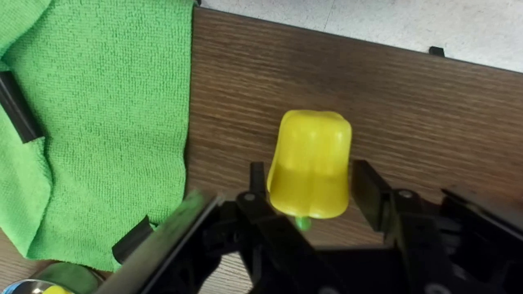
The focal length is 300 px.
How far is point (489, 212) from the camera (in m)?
0.112
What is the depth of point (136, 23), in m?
0.196
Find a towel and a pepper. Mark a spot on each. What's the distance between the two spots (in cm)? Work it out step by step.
Towel: at (114, 102), depth: about 21.3 cm
Pepper: at (312, 151), depth: about 15.9 cm
Offset in the image plane: about 13.6 cm
Depth offset = 21.3 - 15.9 = 5.4 cm
Straight-line distance = sqrt(offset in the image plane^2 + depth offset^2) = sqrt(13.6^2 + 5.4^2) = 14.6 cm
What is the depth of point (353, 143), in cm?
19.6
